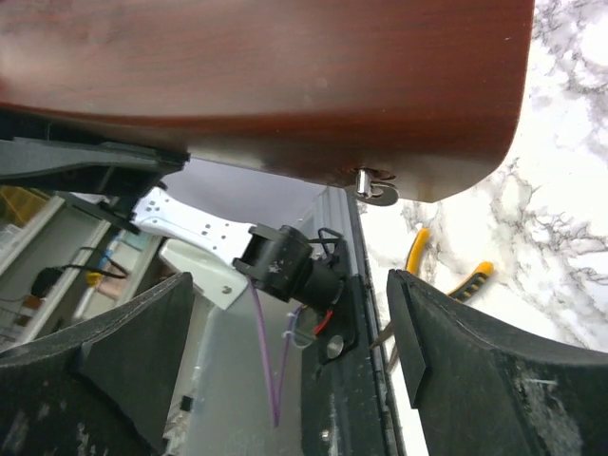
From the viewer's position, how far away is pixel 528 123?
0.398 meters

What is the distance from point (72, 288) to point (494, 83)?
2449mm

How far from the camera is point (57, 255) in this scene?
2.149 meters

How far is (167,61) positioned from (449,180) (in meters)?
0.097

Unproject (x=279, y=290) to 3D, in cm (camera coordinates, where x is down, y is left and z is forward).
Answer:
(7.5, 3.4, 46.7)

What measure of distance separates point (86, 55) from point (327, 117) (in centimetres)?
9.3

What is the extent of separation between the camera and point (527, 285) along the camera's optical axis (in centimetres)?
30.8

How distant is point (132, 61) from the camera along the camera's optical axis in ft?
0.399

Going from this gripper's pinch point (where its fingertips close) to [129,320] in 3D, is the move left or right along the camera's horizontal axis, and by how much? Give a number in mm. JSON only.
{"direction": "left", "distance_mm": 40}

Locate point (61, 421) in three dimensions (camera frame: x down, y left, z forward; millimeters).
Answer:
(35, 45, 68)

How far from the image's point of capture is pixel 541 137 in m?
0.372

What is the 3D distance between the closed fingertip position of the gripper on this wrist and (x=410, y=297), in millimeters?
49

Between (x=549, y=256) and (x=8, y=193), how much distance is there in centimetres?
267.0

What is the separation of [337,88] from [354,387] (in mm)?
384

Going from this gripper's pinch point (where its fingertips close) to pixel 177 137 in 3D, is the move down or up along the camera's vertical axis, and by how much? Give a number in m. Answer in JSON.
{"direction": "up", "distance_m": 0.053}

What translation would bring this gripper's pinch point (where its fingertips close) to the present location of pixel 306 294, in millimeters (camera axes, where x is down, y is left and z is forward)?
(65, -5, 350)

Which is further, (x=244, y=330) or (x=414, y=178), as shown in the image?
(x=244, y=330)

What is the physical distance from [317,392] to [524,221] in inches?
12.06

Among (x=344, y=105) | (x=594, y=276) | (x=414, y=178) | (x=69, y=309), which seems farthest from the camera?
(x=69, y=309)

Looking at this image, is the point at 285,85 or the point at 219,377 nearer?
the point at 285,85

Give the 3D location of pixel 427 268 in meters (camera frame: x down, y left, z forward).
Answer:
(0.042, -0.135, 0.415)

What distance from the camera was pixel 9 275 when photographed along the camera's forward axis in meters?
1.929

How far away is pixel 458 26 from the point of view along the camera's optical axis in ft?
0.270

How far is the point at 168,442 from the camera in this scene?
78.6 cm

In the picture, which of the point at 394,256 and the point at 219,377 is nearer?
the point at 394,256

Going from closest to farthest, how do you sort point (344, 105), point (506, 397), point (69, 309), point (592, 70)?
point (506, 397)
point (344, 105)
point (592, 70)
point (69, 309)

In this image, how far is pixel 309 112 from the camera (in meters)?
0.101
